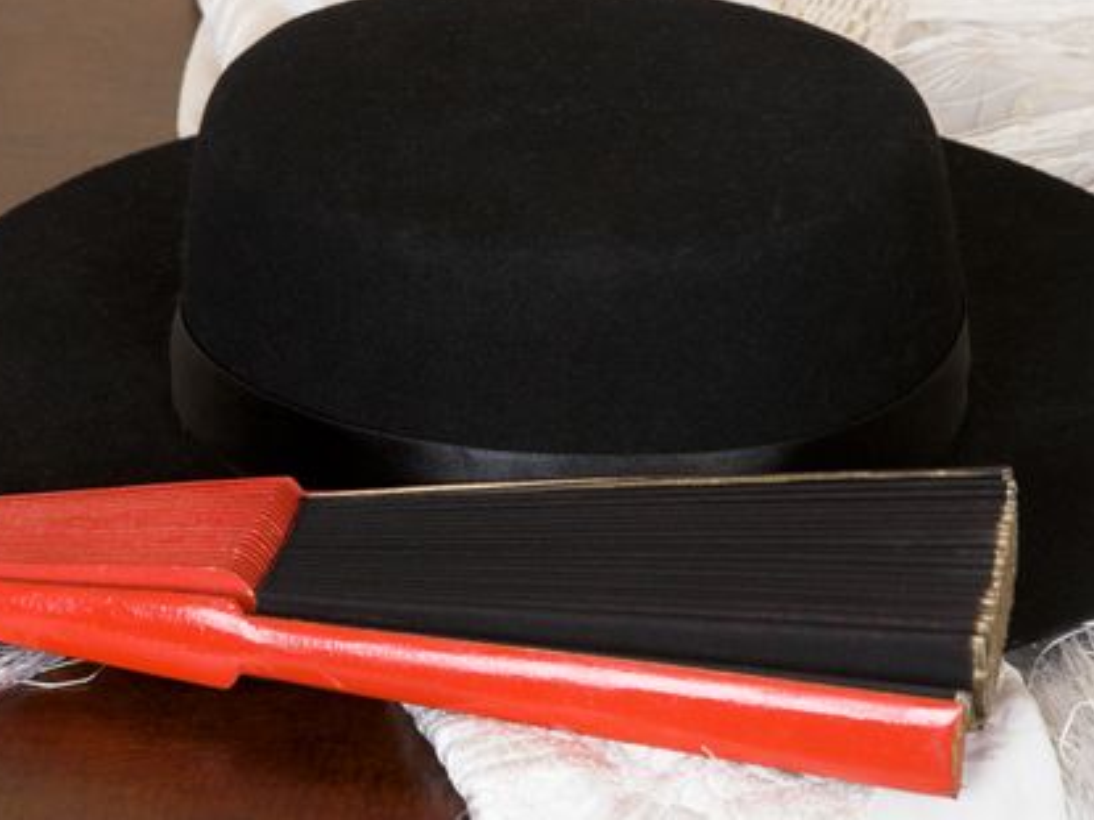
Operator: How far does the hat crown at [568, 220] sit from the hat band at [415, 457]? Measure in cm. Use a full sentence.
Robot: As the crow flies, the hat band at [415, 457] to the hat crown at [568, 220] is 6.5 centimeters.
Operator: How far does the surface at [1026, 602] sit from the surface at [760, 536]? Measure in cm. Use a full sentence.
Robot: As the crow flies, the surface at [760, 536] to the surface at [1026, 602] is 8.6 centimeters.
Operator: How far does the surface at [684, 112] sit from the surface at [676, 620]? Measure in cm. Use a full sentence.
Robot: As the crow flies, the surface at [676, 620] to the surface at [684, 112] is 15.6 centimeters.
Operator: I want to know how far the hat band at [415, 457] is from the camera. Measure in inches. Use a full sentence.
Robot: The distance from the camera to the hat band at [415, 457] is 30.9 inches.
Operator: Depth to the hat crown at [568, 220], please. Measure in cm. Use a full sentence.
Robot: The camera is separated from the hat crown at [568, 220] by 77.0 centimeters.
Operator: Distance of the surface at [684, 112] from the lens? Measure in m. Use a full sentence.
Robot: The camera is separated from the surface at [684, 112] by 0.817 meters.
